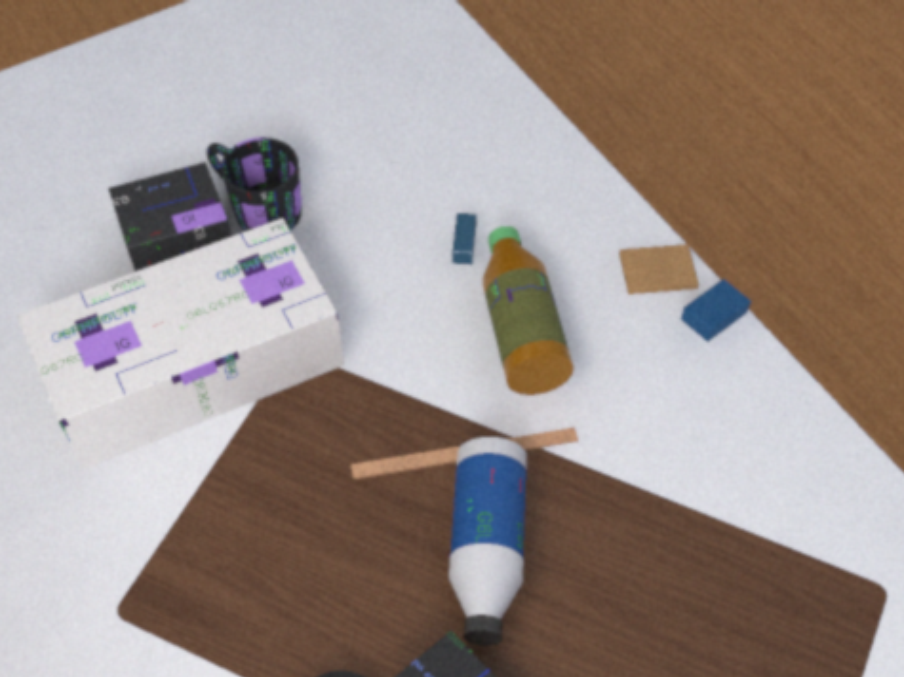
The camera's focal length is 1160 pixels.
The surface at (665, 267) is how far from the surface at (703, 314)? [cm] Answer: 7.2 cm.
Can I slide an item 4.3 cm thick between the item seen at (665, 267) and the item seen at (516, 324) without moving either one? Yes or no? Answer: Yes.
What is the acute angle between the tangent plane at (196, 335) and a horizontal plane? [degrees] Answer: 0°.
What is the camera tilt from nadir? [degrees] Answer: 37°.
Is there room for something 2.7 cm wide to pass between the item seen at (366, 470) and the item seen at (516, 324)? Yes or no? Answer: Yes.
